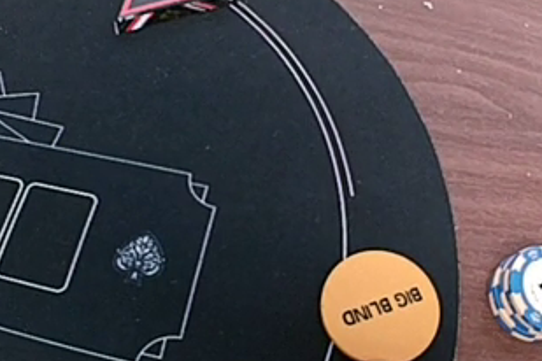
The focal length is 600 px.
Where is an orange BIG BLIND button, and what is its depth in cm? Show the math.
Location: (379, 304)
Opposite edges: (321, 307), (439, 307)
Span in the image = 439 - 321 = 118 px
Real span ≈ 4.8 cm
Distance from the camera = focal length * real span / span in the image = 600 * 4.8 / 118 = 24.4 cm
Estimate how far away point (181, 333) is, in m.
0.222
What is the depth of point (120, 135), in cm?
26.2
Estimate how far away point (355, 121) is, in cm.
27.8
